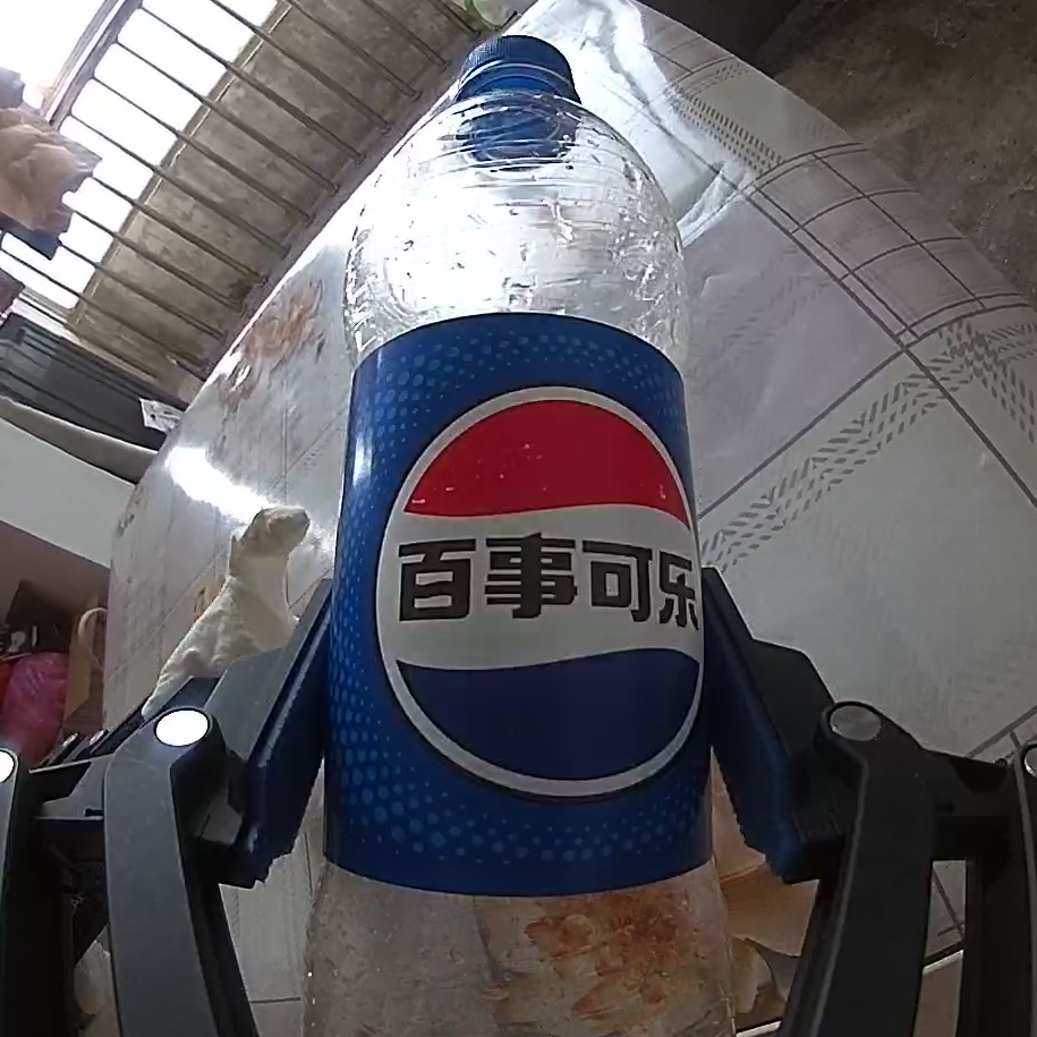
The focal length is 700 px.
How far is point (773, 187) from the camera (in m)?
0.23
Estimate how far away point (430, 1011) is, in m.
0.17
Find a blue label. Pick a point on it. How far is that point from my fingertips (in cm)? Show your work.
Where the fingertips would meet: at (522, 613), depth ≈ 12.9 cm
Blue label: at (517, 594), depth ≈ 8.7 cm
Ahead = object depth − fingertip depth = 8.7 − 12.9 = -4.2 cm
Right of the fingertips ≈ -0.1 cm
Down from the fingertips ≈ -1.4 cm
Distance = √(ahead² + right² + down²) = √((-4.2)² + (-0.1)² + (-1.4)²) = 4.4 cm
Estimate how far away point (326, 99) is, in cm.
214.1
